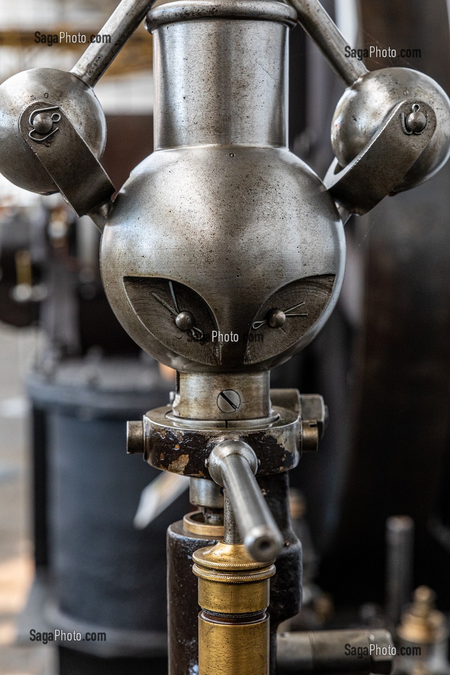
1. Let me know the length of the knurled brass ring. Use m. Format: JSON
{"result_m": 0.063}
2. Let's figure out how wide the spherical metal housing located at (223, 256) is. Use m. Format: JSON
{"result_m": 0.208}
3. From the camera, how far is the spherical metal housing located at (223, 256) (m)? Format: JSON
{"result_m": 1.059}
